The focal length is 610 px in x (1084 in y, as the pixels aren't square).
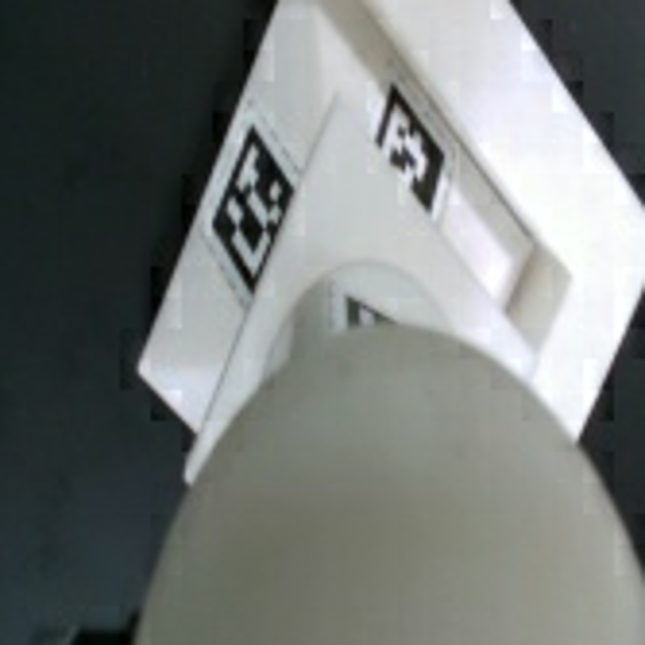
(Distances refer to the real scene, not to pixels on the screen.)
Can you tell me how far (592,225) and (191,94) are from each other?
11.8 centimetres

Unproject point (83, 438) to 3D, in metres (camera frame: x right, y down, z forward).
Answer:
(-0.075, 0.021, 0.194)

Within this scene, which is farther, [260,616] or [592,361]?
[592,361]

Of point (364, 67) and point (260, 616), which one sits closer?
point (260, 616)

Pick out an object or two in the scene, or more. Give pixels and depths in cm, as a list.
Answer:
- bulb (388,565): 6.4 cm

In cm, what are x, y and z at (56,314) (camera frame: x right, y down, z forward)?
(-8.0, -0.1, 18.7)

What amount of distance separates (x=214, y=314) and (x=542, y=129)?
0.316ft

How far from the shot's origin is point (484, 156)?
16.5 cm

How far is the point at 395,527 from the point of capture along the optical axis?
65mm

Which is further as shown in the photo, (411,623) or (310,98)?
(310,98)

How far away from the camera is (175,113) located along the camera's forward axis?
0.182m

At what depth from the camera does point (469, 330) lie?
0.450ft

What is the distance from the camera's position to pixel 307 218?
5.11 inches

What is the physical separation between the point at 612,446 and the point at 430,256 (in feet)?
0.394

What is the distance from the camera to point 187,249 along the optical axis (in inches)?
7.14

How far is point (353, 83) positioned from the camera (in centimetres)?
17.2

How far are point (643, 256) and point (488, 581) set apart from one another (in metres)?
0.137

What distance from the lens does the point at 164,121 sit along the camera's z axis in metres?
0.182
